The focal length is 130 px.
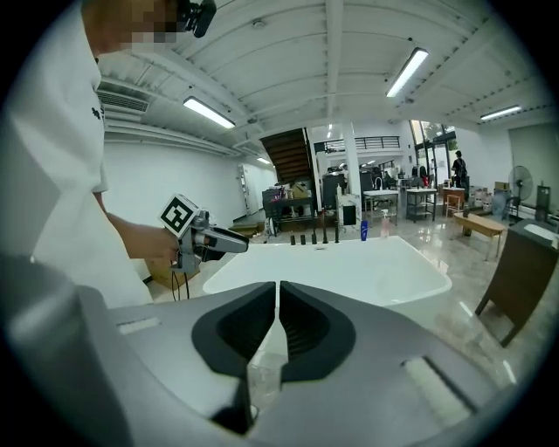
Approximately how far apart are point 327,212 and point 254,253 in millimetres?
2618

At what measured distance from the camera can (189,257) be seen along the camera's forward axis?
24.2 cm

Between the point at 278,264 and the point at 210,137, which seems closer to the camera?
the point at 278,264

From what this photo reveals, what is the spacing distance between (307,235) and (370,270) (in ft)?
7.645

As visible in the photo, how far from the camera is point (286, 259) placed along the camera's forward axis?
1.091 metres

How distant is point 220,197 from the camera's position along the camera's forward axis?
12.704ft

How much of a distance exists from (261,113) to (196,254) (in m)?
3.442

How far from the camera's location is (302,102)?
2.287 metres

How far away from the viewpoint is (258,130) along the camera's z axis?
3279mm

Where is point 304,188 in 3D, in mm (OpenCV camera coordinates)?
(663, -821, 3453)

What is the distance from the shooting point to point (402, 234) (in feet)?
6.917

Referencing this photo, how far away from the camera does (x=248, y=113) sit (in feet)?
7.592

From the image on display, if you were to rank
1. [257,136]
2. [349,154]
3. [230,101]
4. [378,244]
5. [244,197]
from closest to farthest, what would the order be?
[378,244]
[230,101]
[349,154]
[257,136]
[244,197]

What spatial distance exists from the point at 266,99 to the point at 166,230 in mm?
3016

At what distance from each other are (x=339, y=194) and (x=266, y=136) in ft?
8.782

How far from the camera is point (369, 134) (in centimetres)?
541.1

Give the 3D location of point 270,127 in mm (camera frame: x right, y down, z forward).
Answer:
(-262, -2553, 3275)

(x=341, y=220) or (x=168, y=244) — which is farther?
(x=341, y=220)

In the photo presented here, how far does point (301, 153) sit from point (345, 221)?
283.6 cm

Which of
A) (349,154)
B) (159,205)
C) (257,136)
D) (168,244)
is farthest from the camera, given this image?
(257,136)

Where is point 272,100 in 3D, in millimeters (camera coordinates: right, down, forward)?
(-136, -2386, 2140)

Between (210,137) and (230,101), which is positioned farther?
(210,137)

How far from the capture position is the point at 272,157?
14.659 ft
